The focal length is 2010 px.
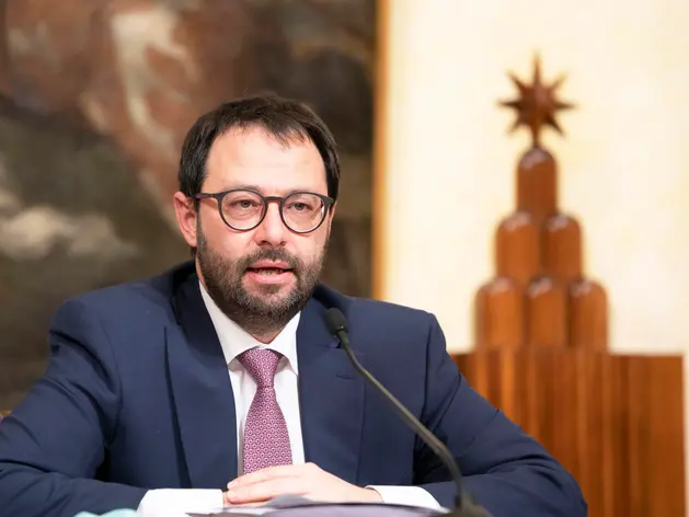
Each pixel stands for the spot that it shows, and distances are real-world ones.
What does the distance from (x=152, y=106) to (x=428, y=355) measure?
2208mm

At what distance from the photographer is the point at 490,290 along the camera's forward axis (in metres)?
6.05

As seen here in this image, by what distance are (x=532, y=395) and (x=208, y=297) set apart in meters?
2.12

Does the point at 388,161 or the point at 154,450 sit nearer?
the point at 154,450

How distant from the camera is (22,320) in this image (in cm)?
574

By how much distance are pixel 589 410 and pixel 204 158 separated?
231 cm

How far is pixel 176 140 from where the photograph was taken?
6.03m

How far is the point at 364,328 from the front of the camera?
3.99m

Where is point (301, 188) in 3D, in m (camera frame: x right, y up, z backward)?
(-0.08, 0.13, -3.65)

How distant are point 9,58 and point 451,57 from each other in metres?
1.47

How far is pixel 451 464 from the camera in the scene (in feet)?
8.02

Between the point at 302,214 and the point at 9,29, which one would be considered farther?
the point at 9,29

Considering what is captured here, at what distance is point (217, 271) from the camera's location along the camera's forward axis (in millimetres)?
3720

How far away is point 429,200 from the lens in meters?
6.39

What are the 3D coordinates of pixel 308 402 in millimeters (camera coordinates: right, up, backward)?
(-67, -266, -3705)

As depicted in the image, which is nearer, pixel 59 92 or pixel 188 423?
pixel 188 423

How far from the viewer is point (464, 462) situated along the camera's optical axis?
12.3 feet

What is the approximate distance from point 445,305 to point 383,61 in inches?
31.0

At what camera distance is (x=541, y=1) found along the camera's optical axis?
21.4 ft

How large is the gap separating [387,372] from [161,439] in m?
0.54

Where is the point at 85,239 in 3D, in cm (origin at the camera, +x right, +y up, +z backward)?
(-76, 6, -587)
